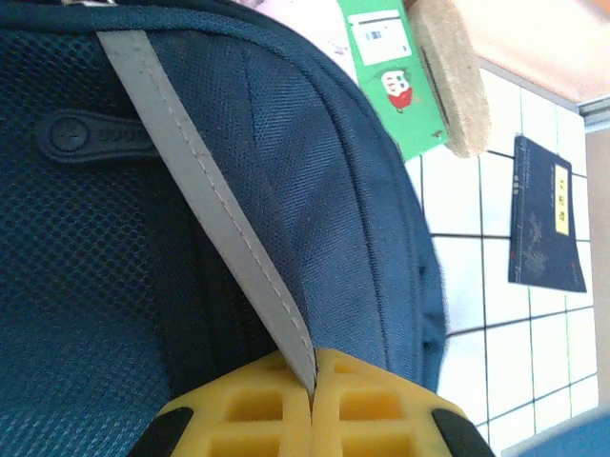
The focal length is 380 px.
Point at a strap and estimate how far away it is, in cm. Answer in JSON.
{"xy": [187, 157], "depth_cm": 7.4}
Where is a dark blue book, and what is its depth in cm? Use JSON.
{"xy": [545, 261], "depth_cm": 46.9}
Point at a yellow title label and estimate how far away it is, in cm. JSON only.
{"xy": [562, 211], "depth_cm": 50.4}
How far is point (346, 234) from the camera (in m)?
0.11
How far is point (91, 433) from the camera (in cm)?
7.6
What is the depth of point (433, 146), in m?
0.35
